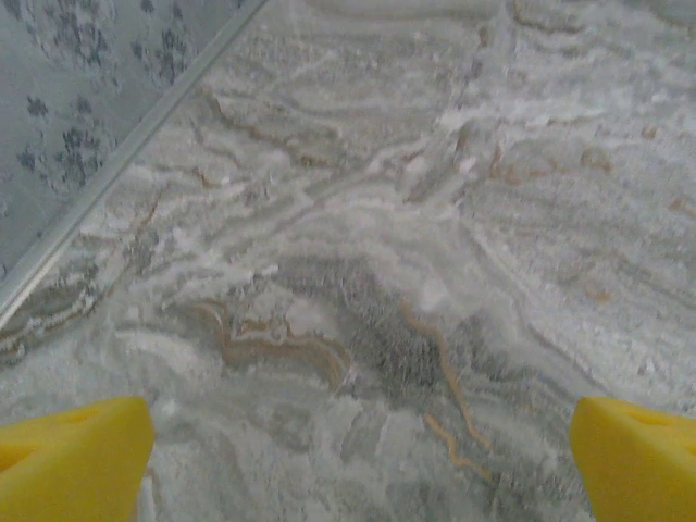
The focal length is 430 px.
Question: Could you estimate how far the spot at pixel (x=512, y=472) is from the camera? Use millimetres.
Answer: 143mm

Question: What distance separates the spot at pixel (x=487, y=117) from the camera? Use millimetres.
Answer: 230mm

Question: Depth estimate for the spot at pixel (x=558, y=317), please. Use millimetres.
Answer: 169mm

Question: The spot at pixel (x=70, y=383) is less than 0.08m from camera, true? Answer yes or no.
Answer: No

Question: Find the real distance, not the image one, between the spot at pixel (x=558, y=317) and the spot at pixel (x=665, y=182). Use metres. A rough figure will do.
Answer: 0.09m

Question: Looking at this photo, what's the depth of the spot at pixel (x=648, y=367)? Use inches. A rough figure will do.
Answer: 6in

